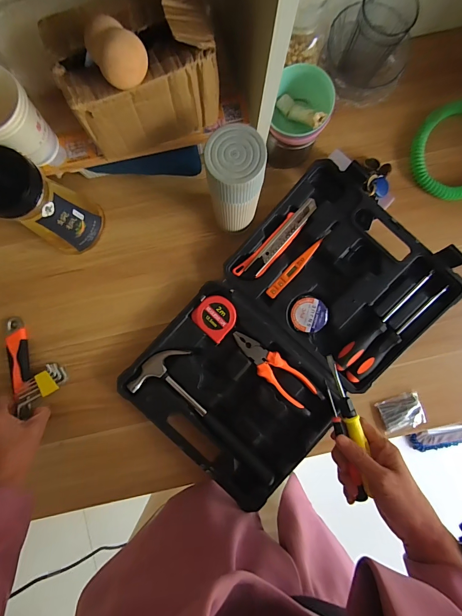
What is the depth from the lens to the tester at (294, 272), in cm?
46.2
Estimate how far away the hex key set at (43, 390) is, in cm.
47.4
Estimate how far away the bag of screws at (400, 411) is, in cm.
49.2
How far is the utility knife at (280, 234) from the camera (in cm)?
46.2
